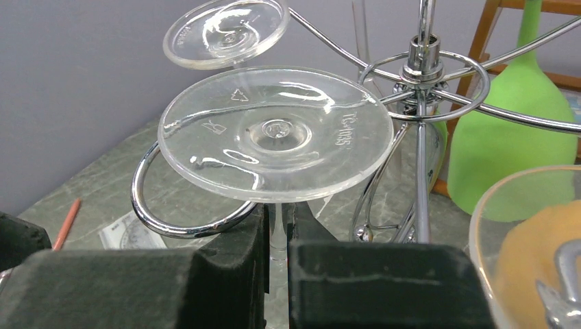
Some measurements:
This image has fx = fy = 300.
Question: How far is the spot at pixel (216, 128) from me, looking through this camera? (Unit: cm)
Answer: About 11.3 cm.

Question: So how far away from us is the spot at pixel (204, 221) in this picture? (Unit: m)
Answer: About 0.496 m.

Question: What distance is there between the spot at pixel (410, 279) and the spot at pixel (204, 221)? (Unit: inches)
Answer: About 19.7 in.

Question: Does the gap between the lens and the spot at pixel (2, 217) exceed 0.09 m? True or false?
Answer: True.

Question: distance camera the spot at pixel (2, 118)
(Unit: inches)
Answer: About 20.5 in.

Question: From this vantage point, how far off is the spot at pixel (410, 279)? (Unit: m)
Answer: About 0.031 m.

